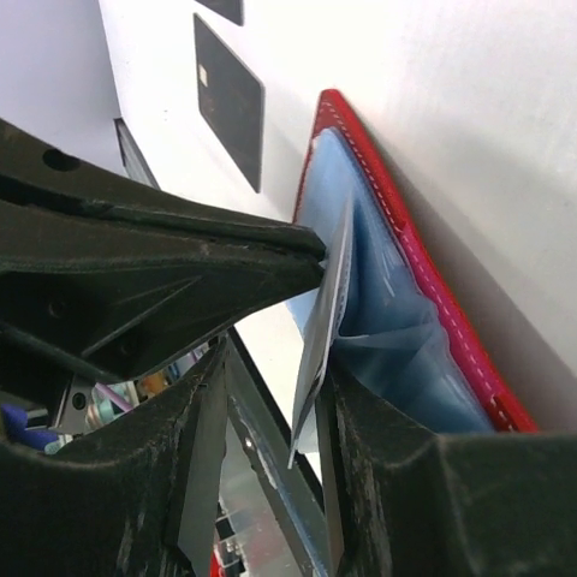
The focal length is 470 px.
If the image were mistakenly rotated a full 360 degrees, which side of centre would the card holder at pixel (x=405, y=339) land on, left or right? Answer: right
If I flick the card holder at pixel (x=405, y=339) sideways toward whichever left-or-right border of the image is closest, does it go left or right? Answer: right
